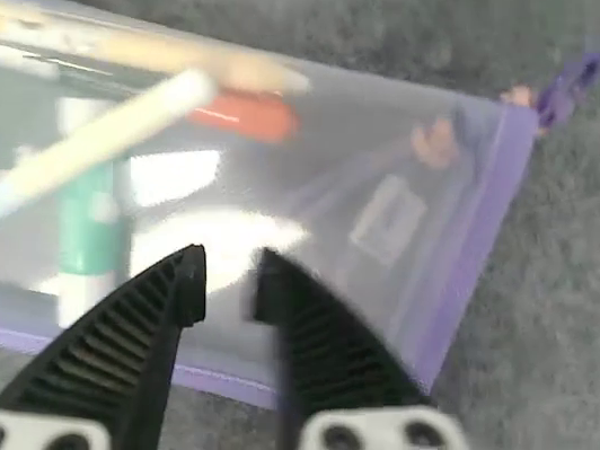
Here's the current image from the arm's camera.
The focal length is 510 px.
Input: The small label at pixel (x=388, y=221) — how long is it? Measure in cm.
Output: approximately 2.9 cm
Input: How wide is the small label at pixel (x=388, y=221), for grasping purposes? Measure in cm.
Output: approximately 2.1 cm
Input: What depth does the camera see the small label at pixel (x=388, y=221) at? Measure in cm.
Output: approximately 19.9 cm
